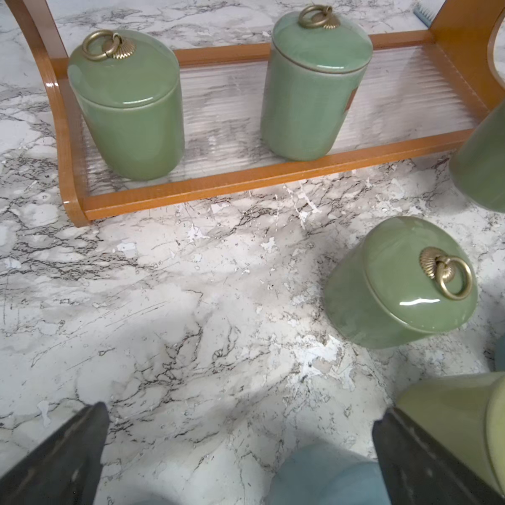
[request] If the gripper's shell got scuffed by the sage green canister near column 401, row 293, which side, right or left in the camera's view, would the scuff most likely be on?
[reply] right
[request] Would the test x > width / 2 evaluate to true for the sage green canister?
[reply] yes
